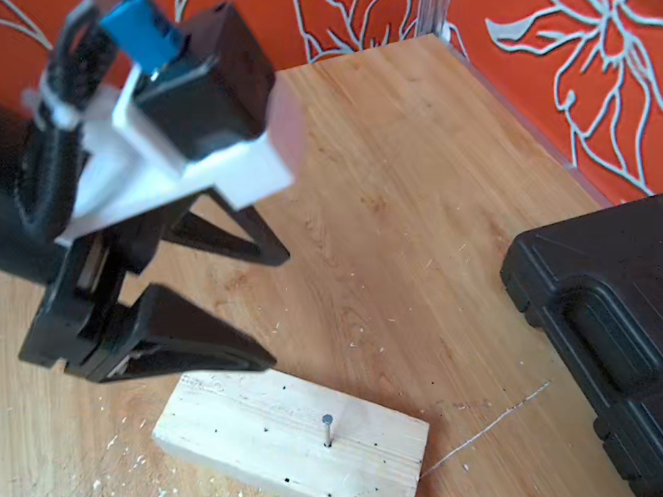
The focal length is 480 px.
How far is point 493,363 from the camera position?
44.8 centimetres

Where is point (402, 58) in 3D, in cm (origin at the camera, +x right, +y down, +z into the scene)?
(11.0, -27.1, 77.1)

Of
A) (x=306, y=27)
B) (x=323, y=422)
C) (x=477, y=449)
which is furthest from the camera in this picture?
(x=306, y=27)

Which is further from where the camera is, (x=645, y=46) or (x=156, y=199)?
(x=645, y=46)

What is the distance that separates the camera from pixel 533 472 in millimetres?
386

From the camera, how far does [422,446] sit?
361mm

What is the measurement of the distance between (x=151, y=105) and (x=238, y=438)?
276 mm

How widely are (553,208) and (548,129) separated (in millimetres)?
149

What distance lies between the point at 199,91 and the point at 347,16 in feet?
2.327

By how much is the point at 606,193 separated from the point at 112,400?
0.599 m

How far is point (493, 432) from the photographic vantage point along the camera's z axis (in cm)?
40.7

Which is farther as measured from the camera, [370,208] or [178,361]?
[370,208]

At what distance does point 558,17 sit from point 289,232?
1.368ft

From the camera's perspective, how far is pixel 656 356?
38.1 cm

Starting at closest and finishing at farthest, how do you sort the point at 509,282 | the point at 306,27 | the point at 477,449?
the point at 477,449
the point at 509,282
the point at 306,27

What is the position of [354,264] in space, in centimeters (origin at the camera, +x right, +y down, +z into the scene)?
(2.5, 1.7, 51.9)

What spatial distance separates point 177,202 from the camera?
0.215 m

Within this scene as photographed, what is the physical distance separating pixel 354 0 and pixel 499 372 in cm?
58.8

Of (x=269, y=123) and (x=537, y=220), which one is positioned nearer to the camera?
(x=269, y=123)

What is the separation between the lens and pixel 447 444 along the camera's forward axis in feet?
1.315

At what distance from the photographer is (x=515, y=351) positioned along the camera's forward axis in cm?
45.6

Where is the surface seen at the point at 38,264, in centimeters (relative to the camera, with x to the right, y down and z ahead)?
(-12.9, 0.7, 21.4)

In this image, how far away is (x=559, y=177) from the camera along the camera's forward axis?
23.92 inches
